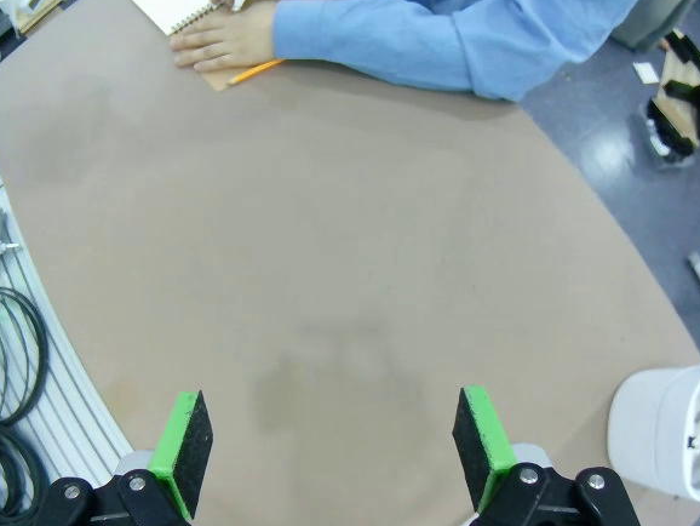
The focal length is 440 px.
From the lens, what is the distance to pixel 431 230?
0.460 m

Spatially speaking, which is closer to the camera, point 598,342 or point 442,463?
point 442,463

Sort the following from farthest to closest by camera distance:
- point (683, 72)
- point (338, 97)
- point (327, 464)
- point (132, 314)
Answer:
point (683, 72) > point (338, 97) > point (132, 314) > point (327, 464)

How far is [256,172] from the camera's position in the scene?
18.52 inches

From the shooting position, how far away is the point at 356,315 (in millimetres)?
438

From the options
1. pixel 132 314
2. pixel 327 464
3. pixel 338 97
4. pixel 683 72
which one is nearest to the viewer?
pixel 327 464

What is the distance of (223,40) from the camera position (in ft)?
1.600

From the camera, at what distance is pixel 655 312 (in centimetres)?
44.8

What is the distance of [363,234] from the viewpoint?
0.458 metres

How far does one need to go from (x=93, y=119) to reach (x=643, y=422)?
728 millimetres

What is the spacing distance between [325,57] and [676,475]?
22.72 inches

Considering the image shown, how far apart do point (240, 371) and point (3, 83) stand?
0.603 meters

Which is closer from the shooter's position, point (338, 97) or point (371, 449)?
point (371, 449)

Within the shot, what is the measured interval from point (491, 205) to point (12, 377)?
726 mm

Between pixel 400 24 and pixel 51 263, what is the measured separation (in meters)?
0.489

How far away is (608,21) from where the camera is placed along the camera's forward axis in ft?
1.266

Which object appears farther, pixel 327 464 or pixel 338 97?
pixel 338 97

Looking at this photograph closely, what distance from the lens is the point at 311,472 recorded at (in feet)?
1.317

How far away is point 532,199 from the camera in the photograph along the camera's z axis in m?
0.473

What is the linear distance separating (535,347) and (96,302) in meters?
0.483

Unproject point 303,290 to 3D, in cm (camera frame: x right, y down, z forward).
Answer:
(-4.7, 2.7, 44.3)

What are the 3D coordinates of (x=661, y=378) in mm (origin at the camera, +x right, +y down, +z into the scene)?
(324, 117, 364)

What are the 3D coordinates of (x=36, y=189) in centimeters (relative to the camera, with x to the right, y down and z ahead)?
(-40.3, -9.8, 46.2)
